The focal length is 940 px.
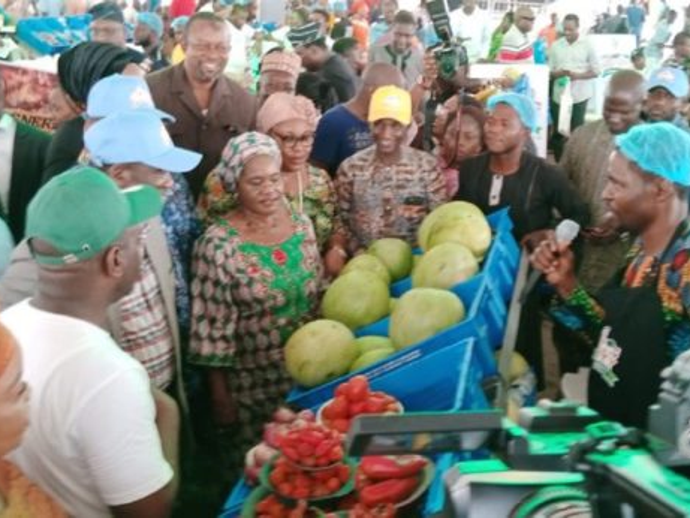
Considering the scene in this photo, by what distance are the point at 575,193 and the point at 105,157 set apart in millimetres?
2487

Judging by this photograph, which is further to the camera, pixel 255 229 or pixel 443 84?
pixel 443 84

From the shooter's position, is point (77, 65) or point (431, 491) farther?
point (77, 65)

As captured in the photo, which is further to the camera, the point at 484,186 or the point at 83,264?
the point at 484,186

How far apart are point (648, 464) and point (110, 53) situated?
384 cm

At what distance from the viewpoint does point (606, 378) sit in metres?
2.94

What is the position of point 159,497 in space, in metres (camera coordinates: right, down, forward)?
(-0.39, 0.50, 1.99)

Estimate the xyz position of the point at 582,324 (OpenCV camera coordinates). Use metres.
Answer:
(0.85, 0.23, 3.34)

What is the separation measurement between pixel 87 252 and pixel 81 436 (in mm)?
418

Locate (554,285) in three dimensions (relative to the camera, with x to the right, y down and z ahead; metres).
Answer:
(0.74, 0.09, 3.31)

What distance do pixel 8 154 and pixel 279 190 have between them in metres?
1.43

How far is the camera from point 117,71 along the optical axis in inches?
176

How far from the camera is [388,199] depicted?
437cm

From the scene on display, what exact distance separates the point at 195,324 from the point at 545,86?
5152 mm

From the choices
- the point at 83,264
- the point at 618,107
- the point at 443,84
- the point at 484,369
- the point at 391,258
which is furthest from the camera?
the point at 443,84

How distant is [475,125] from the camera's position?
17.3 ft

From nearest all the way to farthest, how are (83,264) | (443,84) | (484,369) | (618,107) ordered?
(83,264) < (484,369) < (618,107) < (443,84)

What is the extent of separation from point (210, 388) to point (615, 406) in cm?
152

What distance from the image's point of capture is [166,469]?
6.59ft

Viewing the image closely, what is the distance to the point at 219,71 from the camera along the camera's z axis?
470cm

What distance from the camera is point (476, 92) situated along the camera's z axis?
25.5ft

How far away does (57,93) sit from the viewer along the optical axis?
4697 mm

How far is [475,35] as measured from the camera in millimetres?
13263
